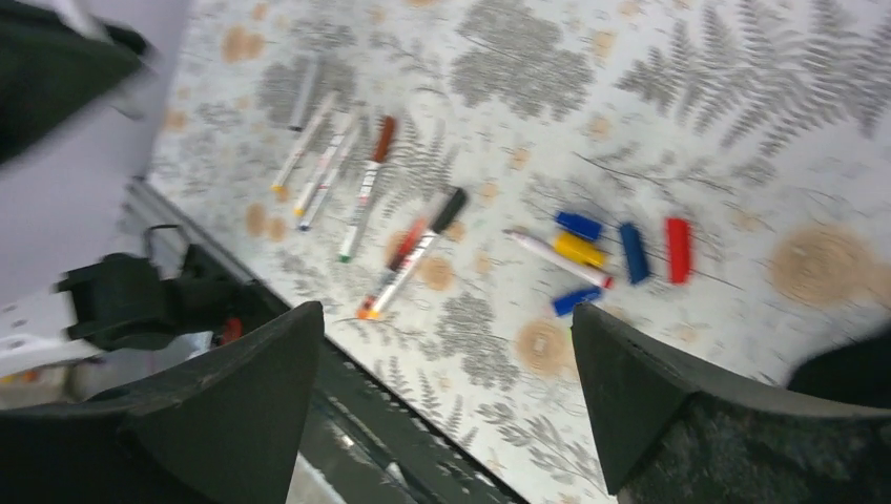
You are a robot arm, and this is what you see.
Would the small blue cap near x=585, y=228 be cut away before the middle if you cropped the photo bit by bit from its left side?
no
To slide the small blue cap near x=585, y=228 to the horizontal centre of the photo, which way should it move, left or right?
left
